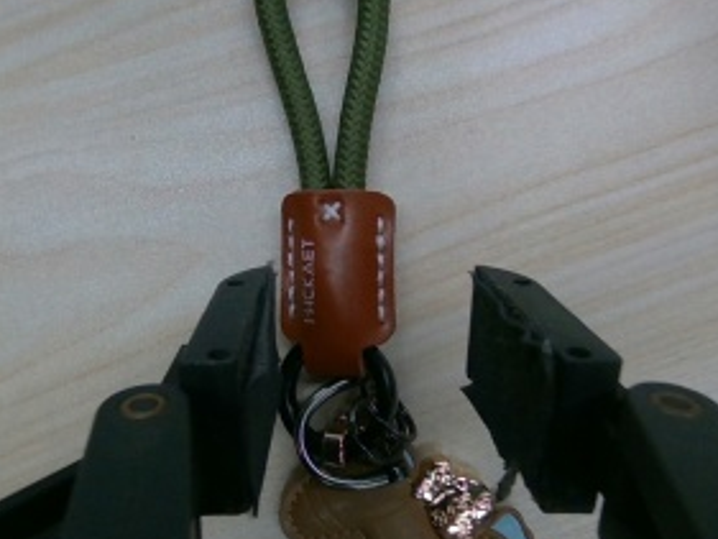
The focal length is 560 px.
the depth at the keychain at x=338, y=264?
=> 0.121 m
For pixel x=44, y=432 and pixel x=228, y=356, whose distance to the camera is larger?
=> pixel x=44, y=432
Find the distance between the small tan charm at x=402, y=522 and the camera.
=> 0.127 m
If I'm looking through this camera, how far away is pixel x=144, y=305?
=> 0.129 m
